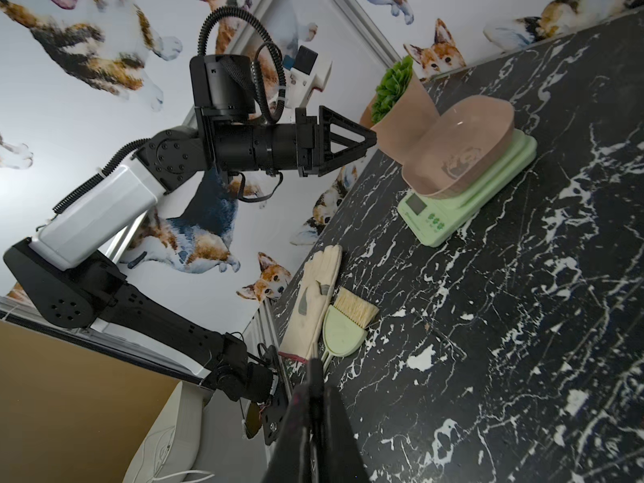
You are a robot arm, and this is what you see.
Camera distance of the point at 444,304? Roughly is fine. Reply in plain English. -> The distance between the lens and the point at 444,304 is 353 mm.
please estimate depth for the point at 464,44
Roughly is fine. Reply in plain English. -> The z-distance from the camera to the point at 464,44 is 573 mm.
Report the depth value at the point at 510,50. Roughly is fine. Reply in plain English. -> The z-distance from the camera to the point at 510,50 is 523 mm.
